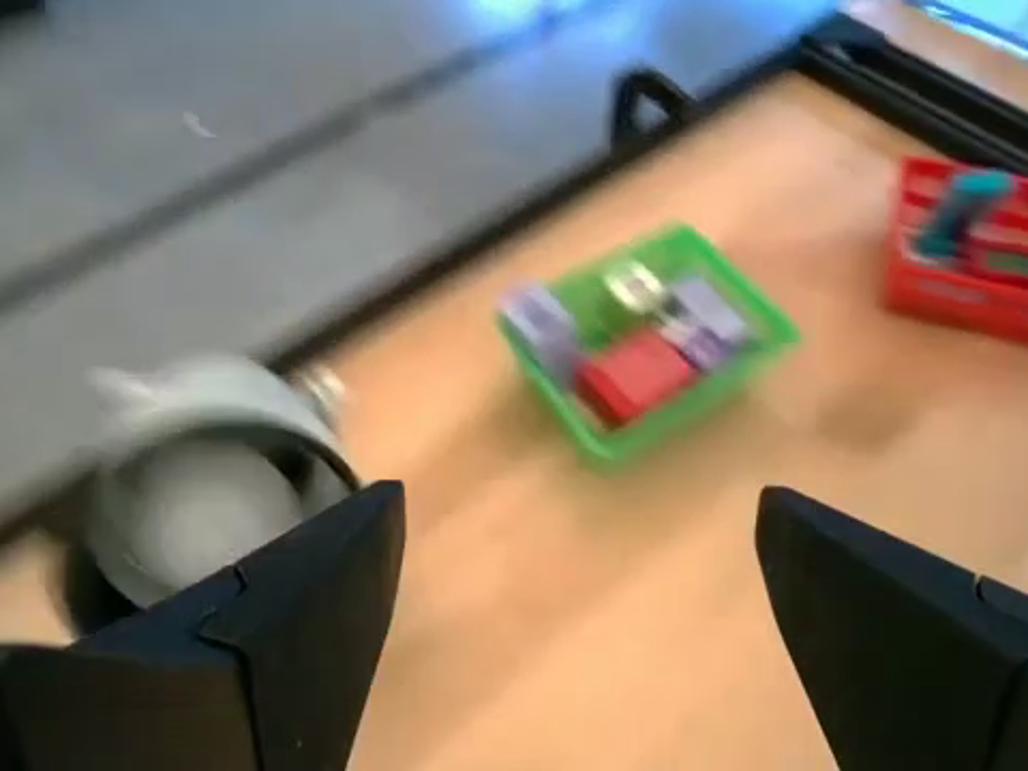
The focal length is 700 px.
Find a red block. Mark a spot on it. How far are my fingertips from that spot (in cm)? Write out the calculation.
Where the fingertips would meet: at (578, 513), depth ≈ 11.0 cm
Red block: at (632, 375), depth ≈ 39.8 cm
Ahead = object depth - fingertip depth = 39.8 - 11.0 = 28.8 cm
Right of the fingertips ≈ 5.8 cm
Down from the fingertips ≈ -2.9 cm
Total distance = sqrt(ahead^2 + right^2 + down^2) = sqrt(28.8^2 + 5.8^2 + (-2.9)^2) = 29.5 cm
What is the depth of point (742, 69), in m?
0.614
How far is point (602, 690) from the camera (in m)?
0.361
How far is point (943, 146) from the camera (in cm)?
58.0
